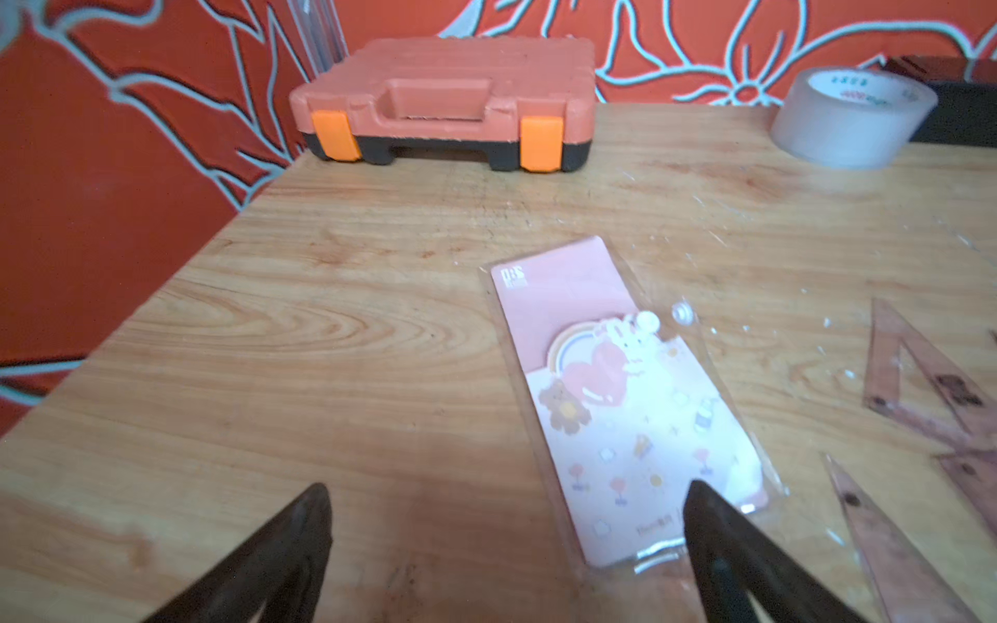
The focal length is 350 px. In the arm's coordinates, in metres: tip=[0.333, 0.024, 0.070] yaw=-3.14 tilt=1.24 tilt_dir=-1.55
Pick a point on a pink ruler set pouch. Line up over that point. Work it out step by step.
Pink ruler set pouch: at (638, 422)
Going straight down, the gripper lands at: (511, 550)
Gap right in the image ≈ 0.059 m
Gap up in the image ≈ 0.045 m
Image right, in the arm's axes = (cos(yaw), sin(yaw)) = (cos(-3.14), sin(-3.14)) = (-1.000, -0.002)
Image up, in the arm's axes = (-sin(yaw), cos(yaw)) = (0.002, -1.000)
Move = gap right × image right + gap up × image up = 0.059 × (-1.000, -0.002) + 0.045 × (0.002, -1.000) = (-0.059, -0.045) m
Target = tip + move = (0.333, 0.024) + (-0.059, -0.045) = (0.274, -0.021) m
Distance to move = √((-0.059)² + (-0.045)²) = 0.074 m
Lined up to begin with (within 0.02 m)? 0.074 ≥ 0.02, so no
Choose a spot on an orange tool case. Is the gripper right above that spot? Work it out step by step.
Orange tool case: at (500, 96)
Going straight down, the gripper lands at: (511, 550)
Gap right in the image ≈ -0.004 m
Gap up in the image ≈ 0.276 m
Image right, in the arm's axes = (cos(yaw), sin(yaw)) = (cos(-3.14), sin(-3.14)) = (-1.000, -0.002)
Image up, in the arm's axes = (-sin(yaw), cos(yaw)) = (0.002, -1.000)
Move = gap right × image right + gap up × image up = -0.004 × (-1.000, -0.002) + 0.276 × (0.002, -1.000) = (0.005, -0.276) m
Target = tip + move = (0.333, 0.024) + (0.005, -0.276) = (0.338, -0.252) m
Distance to move = √(0.005² + (-0.276)²) = 0.276 m
Lined up (within 0.02 m)? 0.276 ≥ 0.02, so no
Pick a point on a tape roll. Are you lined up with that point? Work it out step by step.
Tape roll: at (849, 115)
Going straight down, the gripper lands at: (511, 550)
Gap right in the image ≈ 0.275 m
Gap up in the image ≈ 0.265 m
Image right, in the arm's axes = (cos(yaw), sin(yaw)) = (cos(-3.14), sin(-3.14)) = (-1.000, -0.002)
Image up, in the arm's axes = (-sin(yaw), cos(yaw)) = (0.002, -1.000)
Move = gap right × image right + gap up × image up = 0.275 × (-1.000, -0.002) + 0.265 × (0.002, -1.000) = (-0.274, -0.266) m
Target = tip + move = (0.333, 0.024) + (-0.274, -0.266) = (0.059, -0.242) m
Distance to move = √((-0.274)² + (-0.266)²) = 0.382 m
Lined up (within 0.02 m)? 0.382 ≥ 0.02, so no
